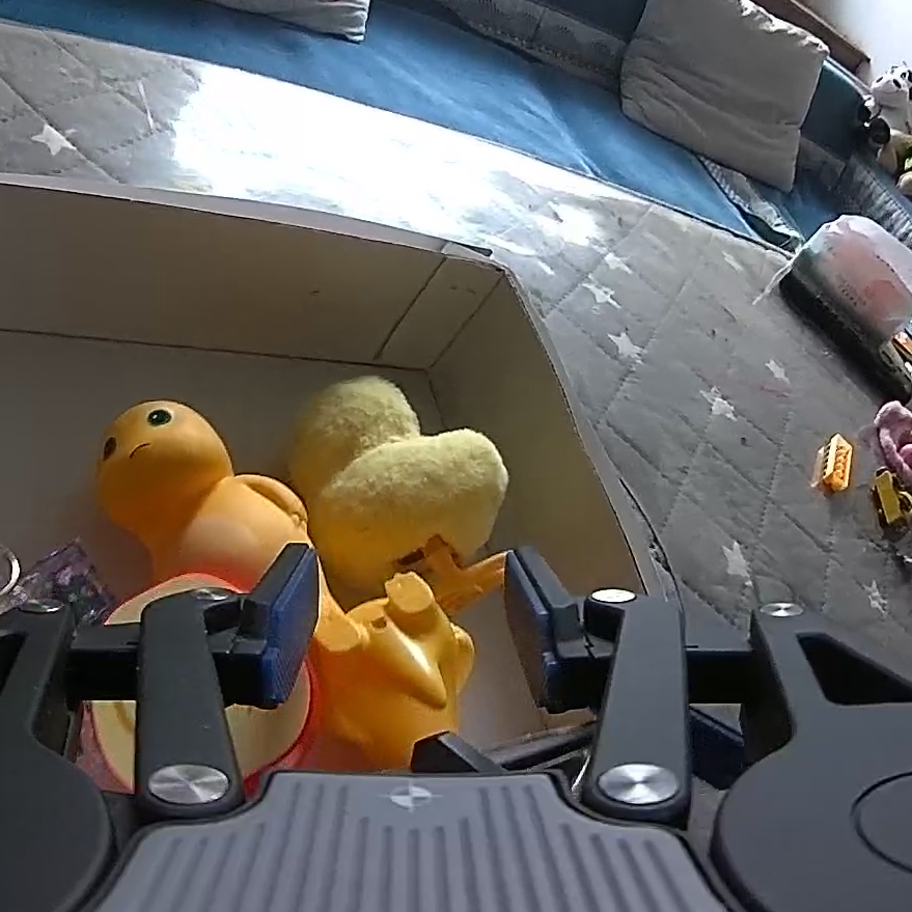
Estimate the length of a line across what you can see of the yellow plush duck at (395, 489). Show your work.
Actual size ≈ 7.0 cm
Edge pixels: (289, 468), (498, 511)
Size in pixels = sqrt((498 - 289)^2 + (511 - 468)^2) = 213 px
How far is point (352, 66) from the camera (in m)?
1.278
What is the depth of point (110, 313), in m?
0.268
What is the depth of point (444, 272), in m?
0.300
